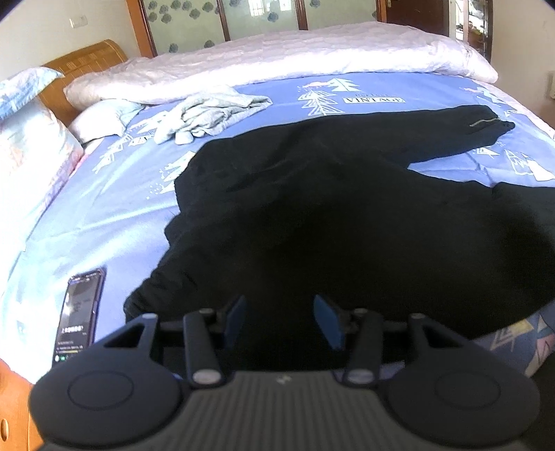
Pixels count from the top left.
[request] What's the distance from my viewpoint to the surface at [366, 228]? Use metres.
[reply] Approx. 0.276 metres.
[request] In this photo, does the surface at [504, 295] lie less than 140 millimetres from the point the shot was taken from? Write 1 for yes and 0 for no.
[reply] 0
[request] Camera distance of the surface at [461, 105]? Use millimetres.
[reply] Approx. 520 millimetres.
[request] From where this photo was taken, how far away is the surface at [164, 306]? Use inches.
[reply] Approx. 8.3 inches.
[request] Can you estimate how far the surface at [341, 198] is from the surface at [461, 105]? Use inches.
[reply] Approx. 21.9 inches.
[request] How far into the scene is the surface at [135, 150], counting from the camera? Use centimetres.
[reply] Approx. 60.8 centimetres.
